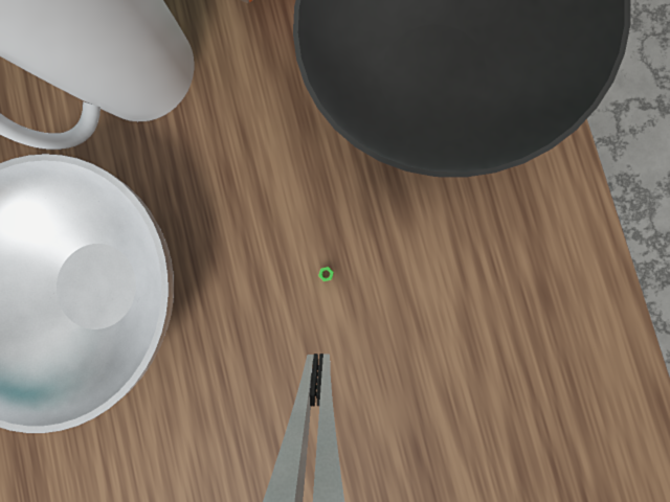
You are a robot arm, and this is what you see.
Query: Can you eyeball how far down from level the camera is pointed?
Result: 84°
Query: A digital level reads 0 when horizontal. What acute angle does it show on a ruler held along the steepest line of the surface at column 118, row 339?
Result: 27°
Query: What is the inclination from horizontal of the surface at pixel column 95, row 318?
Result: 0°
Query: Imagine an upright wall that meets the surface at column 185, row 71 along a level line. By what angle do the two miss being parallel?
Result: 6°
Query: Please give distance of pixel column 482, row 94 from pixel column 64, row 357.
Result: 36.5 cm
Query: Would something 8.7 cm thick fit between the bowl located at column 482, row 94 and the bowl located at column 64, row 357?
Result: yep
